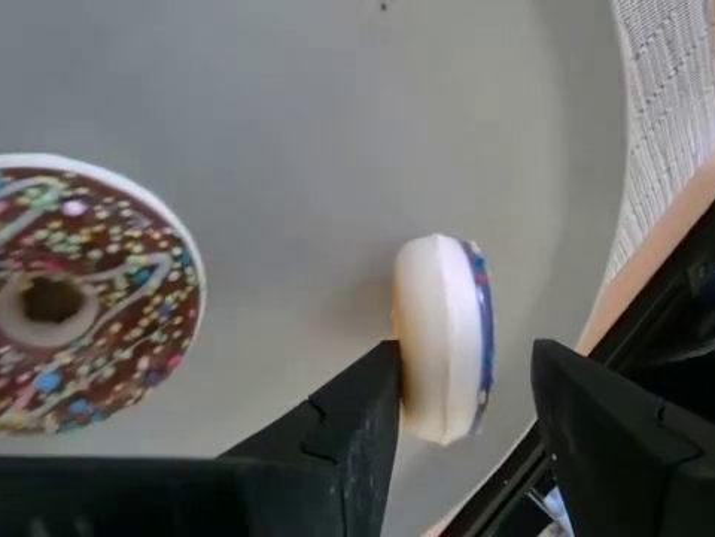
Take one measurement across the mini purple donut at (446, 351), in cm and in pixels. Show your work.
Physical size ≈ 2.0 cm
Opposite edges: (399, 340), (493, 340)
Size in the image = 493 - 399 = 94 px
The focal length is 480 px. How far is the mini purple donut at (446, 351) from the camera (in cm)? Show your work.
Depth = focal length * physical size / size in the image = 480 * 2.0 / 94 = 10.2 cm
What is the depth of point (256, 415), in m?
0.125
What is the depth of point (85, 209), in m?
0.077
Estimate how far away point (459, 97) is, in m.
0.125
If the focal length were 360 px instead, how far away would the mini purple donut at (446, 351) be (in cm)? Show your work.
Depth = focal length * physical size / size in the image = 360 * 2.0 / 94 = 7.7 cm
